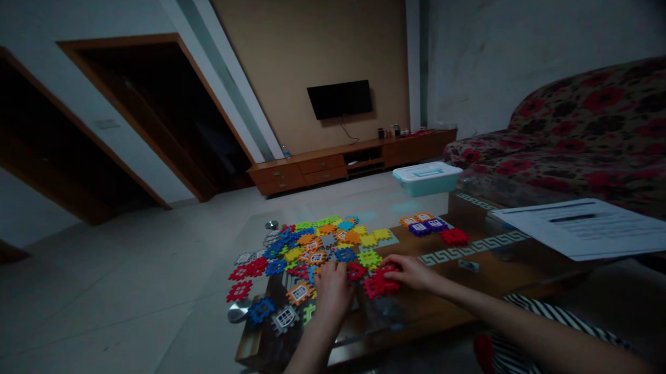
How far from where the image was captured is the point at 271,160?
2.24 metres

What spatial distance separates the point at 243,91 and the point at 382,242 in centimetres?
211.9

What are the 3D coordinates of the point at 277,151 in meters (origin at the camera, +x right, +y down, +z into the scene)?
(-0.690, -0.596, 2.144)

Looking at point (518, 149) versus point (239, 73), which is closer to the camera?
point (518, 149)

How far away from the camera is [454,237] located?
0.44 metres

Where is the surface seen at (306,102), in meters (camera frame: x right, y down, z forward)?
(-0.299, -1.271, 1.900)

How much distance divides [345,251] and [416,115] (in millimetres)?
2642

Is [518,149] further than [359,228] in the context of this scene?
Yes

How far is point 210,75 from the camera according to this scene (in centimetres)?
152.6

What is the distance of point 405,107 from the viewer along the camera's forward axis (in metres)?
2.26

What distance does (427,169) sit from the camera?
29.27 inches

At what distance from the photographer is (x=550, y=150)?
978mm

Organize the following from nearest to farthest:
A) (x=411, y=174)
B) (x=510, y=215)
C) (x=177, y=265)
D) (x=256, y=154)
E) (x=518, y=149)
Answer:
(x=510, y=215) → (x=411, y=174) → (x=518, y=149) → (x=177, y=265) → (x=256, y=154)

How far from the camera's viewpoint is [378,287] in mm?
363

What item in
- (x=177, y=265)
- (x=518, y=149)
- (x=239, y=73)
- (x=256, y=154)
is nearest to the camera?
(x=518, y=149)

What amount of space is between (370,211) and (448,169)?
2.014ft

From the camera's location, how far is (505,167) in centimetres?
93.9

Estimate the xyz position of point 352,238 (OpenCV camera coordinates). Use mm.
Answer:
(63, 215, 537)

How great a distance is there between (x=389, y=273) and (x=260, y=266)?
37.8cm

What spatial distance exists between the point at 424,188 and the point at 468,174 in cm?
70.4

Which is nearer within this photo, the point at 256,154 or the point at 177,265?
the point at 177,265

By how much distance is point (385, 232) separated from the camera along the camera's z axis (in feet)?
1.77

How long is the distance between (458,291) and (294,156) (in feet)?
7.29
